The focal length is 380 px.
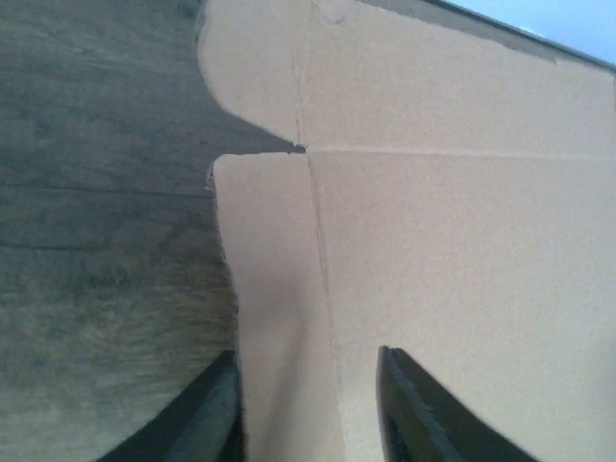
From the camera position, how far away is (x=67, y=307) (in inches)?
7.16

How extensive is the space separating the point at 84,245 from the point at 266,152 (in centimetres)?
12.2

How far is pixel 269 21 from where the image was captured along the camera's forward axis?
28.1 centimetres

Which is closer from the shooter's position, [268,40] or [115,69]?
[115,69]

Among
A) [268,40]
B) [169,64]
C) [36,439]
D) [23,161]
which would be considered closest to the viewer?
[36,439]

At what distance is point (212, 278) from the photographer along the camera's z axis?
0.215 m

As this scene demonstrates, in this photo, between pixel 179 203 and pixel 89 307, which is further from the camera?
pixel 179 203

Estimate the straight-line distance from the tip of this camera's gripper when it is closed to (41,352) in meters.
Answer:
0.149

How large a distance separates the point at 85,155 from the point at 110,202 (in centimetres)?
3.0

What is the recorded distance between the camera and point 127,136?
217 millimetres

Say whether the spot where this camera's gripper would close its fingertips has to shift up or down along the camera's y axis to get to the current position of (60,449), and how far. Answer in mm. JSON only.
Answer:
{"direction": "down", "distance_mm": 61}

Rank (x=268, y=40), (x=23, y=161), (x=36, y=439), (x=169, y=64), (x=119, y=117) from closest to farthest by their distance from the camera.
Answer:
(x=36, y=439) < (x=23, y=161) < (x=119, y=117) < (x=169, y=64) < (x=268, y=40)

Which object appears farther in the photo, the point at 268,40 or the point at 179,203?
the point at 268,40

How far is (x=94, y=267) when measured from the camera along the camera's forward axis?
0.628ft

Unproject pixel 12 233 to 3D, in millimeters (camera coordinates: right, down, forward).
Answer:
(-145, 0, 180)

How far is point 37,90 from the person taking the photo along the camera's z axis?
0.664 feet

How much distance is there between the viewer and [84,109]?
0.210m

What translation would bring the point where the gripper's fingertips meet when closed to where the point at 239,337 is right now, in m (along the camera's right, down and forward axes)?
(-0.042, 0.023, 0.117)

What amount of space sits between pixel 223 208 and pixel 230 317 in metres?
0.065

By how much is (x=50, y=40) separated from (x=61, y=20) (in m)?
0.016

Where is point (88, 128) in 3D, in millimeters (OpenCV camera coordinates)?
(-125, -59, 208)

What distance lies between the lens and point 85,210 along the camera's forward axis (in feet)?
0.645

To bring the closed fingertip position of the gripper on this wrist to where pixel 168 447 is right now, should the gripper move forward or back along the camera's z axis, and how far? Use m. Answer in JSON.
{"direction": "back", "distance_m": 0.042}

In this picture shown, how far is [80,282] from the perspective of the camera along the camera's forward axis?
18.7cm

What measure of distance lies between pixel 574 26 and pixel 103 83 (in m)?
0.561

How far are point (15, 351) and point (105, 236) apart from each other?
0.212 ft

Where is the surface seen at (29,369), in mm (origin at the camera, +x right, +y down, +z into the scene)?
(-128, 61, 169)
